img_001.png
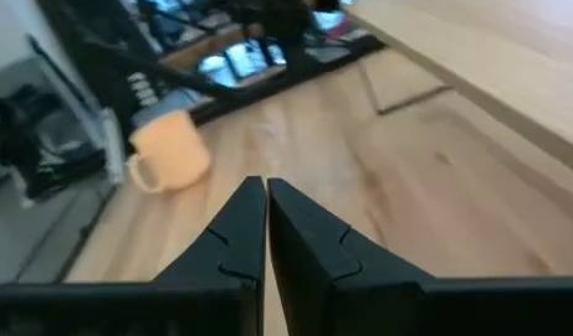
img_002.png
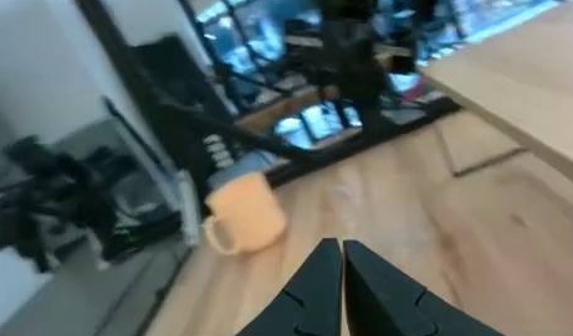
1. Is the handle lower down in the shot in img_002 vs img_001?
yes
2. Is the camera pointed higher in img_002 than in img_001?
yes
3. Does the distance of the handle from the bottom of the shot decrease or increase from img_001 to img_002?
decrease
